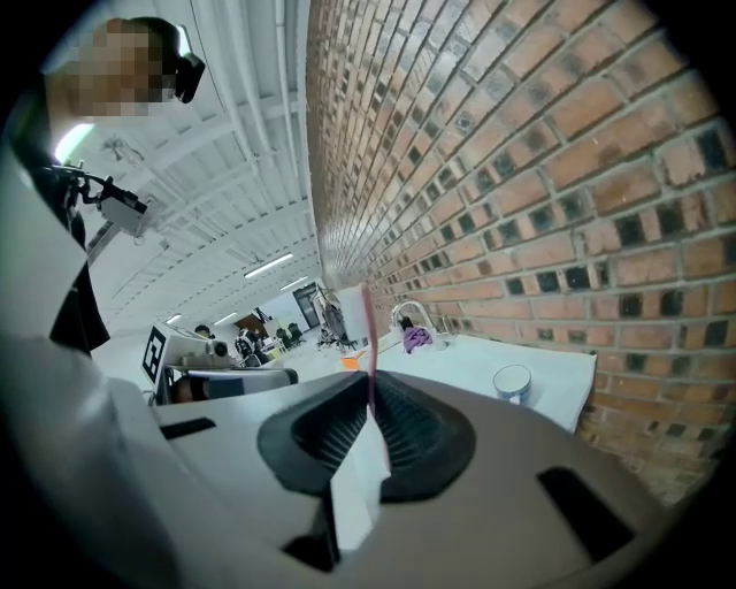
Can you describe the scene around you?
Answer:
I'm in a large indoor room with a pale beamed ceiling, strip lights and a long brick wall on the right. My gripper is in front of me, with a white surface beyond it holding a mug and other items. A person with a blurred face is at the upper left, and there is more equipment in the background.
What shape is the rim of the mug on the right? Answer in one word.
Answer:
Round
Is the camera more than 0.2 m away from the cup @ (512, 382)? Answer yes or no.
Answer:
Yes
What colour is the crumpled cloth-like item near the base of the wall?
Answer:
Purple
Can you see whether point (212, 274) or point (252, 234) is farther from the camera?
Answer:
Point (212, 274)
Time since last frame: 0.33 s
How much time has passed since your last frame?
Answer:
0.33 s
how far away is point (459, 151) from the camera in this shot
In metres, please.
Answer:
Around 0.30 m
